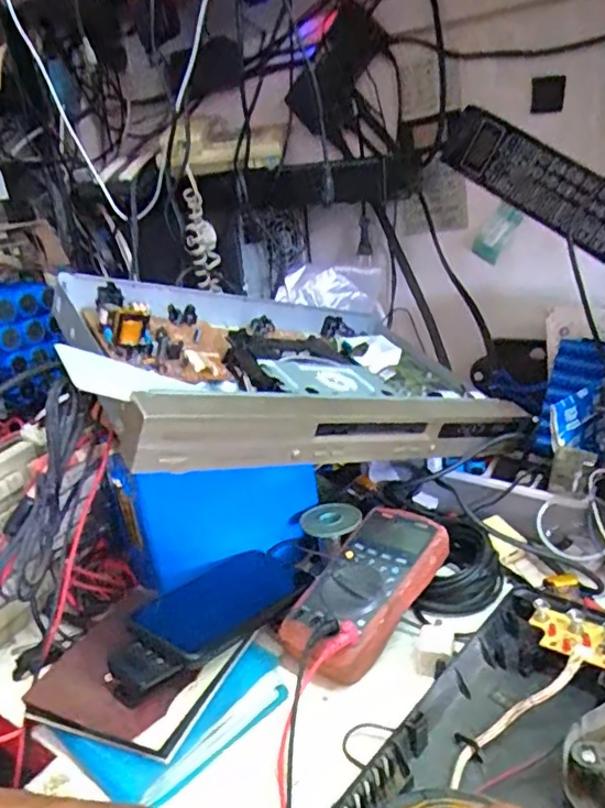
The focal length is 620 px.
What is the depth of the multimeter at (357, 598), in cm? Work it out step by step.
Endpoints: (428, 518), (317, 676)
Real size ≈ 16.9 cm
Size in the image = √((428 - 317)² + (676 - 518)²) = 193 px
Distance from the camera = focal length · real size / size in the image = 620 · 16.9 / 193 = 54.3 cm
